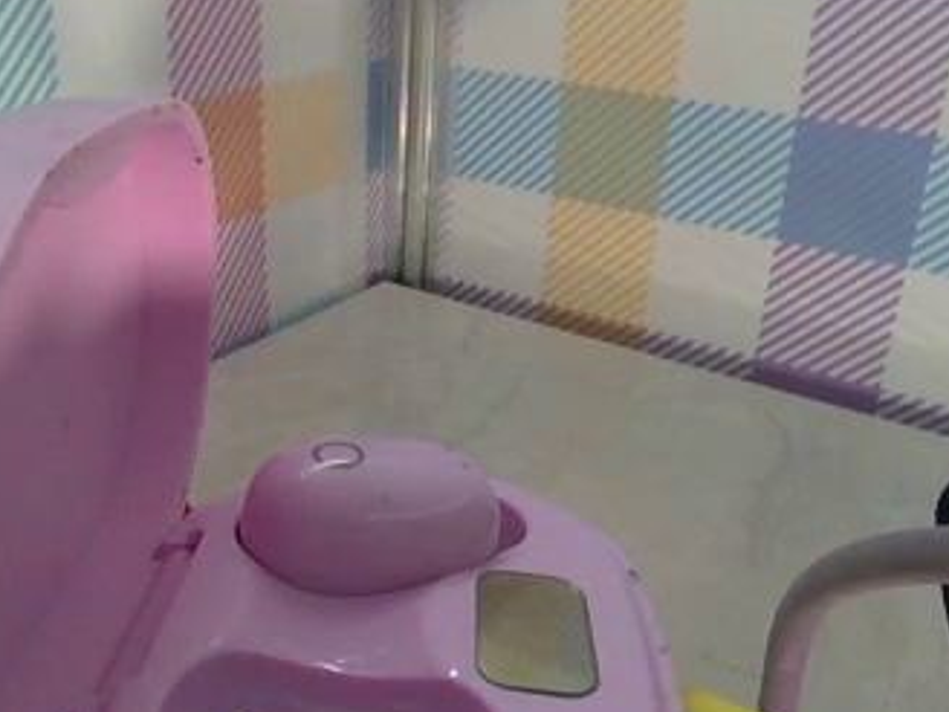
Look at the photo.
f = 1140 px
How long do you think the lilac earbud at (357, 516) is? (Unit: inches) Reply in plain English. Tip to tip, the lilac earbud at (357, 516) measures about 0.8 inches.
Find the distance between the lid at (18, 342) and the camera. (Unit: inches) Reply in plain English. Seen from the camera, the lid at (18, 342) lies at a depth of 3.0 inches.
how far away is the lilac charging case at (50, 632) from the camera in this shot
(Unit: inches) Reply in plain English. Measured from the camera, the lilac charging case at (50, 632) is 3.1 inches away.
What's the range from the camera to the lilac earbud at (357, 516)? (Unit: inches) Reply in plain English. Along the camera's viewing axis, the lilac earbud at (357, 516) is 3.4 inches out.
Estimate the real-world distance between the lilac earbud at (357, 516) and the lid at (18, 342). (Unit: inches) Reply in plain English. A string stretched from the lilac earbud at (357, 516) to the lid at (18, 342) would measure 1.1 inches.
